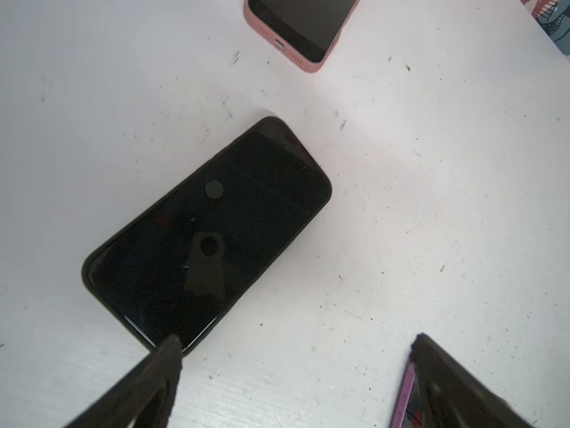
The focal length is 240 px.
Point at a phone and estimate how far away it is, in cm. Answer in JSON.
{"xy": [177, 266], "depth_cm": 14.1}
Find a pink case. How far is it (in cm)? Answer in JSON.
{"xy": [262, 29], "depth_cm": 18.7}
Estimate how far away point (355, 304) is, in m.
0.191
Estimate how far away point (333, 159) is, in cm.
20.2
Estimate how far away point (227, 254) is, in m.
0.153
